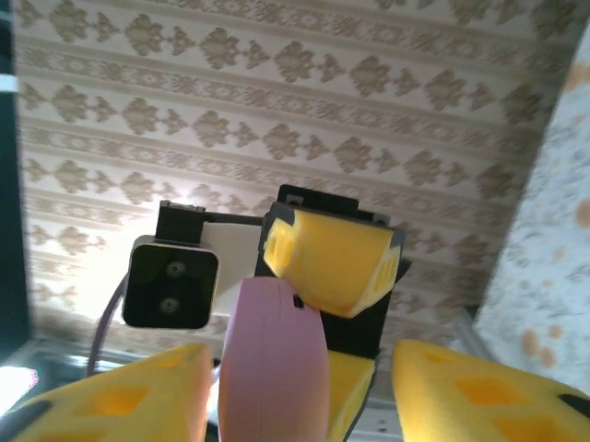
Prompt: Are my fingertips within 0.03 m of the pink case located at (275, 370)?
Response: Yes

